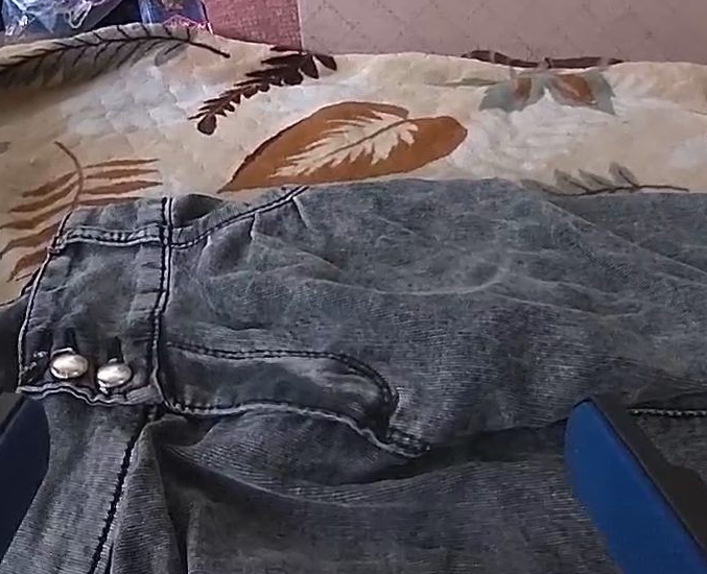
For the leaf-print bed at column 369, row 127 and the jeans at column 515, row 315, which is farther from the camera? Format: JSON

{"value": "leaf-print bed"}

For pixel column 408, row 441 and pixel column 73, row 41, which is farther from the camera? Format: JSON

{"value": "pixel column 73, row 41"}

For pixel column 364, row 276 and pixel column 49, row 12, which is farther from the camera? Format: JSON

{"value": "pixel column 49, row 12"}

